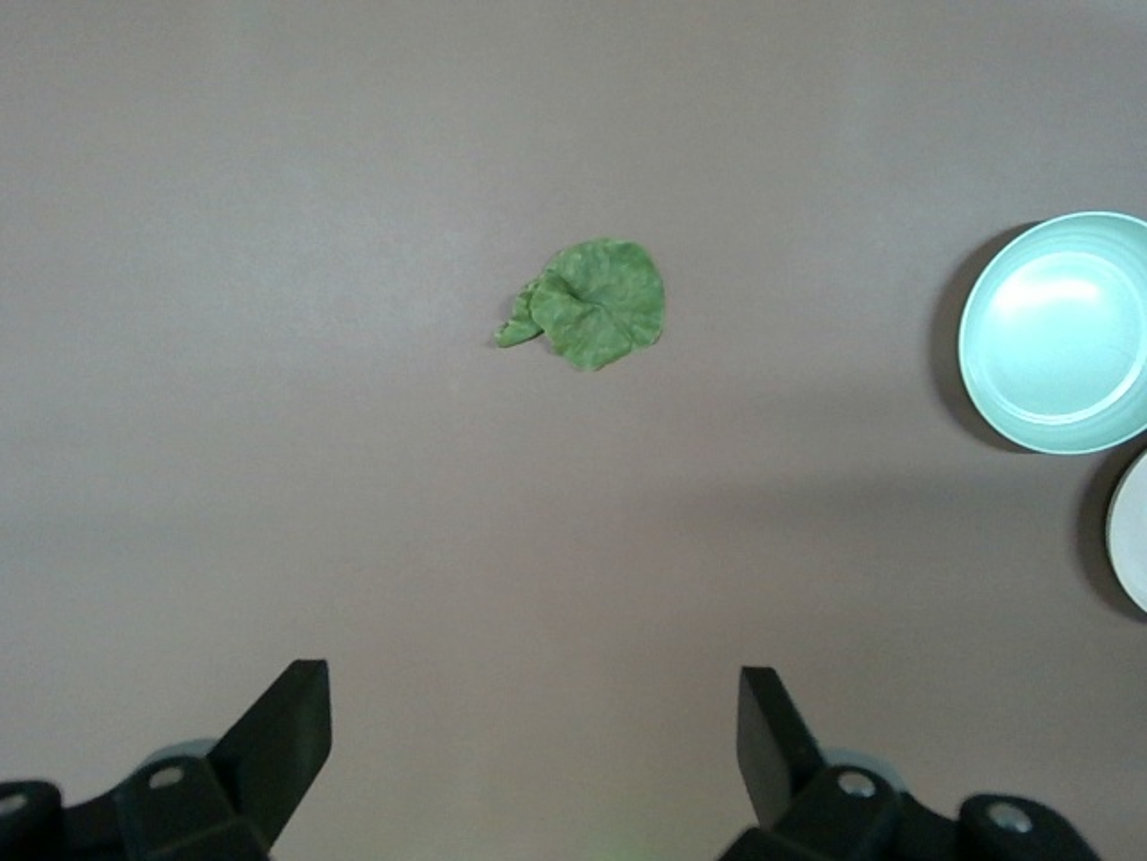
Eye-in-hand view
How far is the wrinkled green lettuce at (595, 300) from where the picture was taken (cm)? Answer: I'd estimate 59.1 cm.
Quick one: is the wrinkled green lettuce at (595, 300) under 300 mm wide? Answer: yes
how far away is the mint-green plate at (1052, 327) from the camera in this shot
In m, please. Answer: 0.588 m from the camera.
